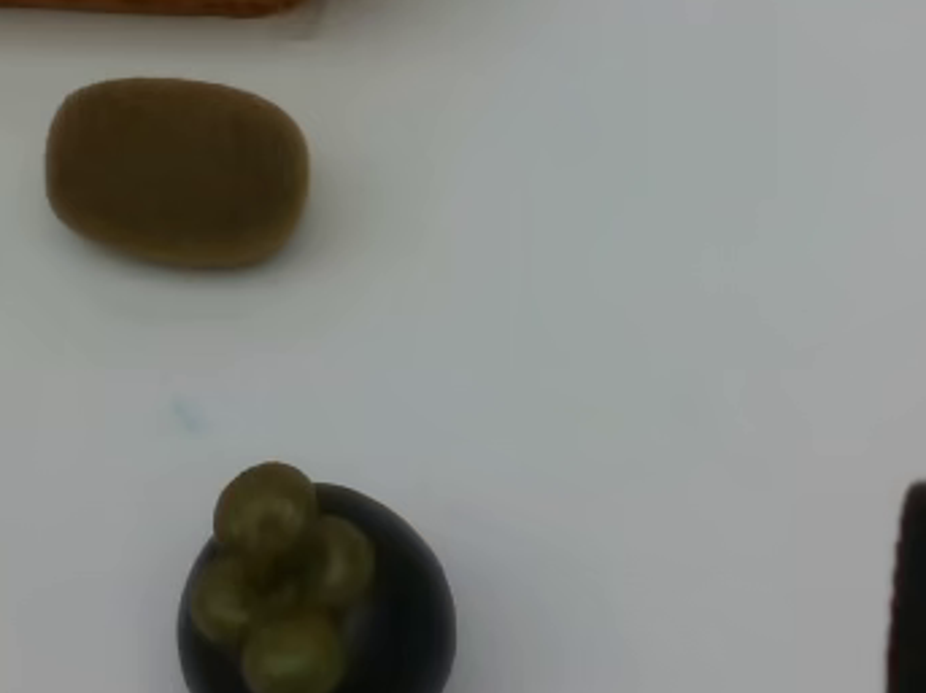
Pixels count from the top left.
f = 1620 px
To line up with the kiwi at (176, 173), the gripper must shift left.
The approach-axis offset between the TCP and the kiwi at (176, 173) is 32.1 cm.
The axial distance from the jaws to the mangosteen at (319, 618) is 18.6 cm.
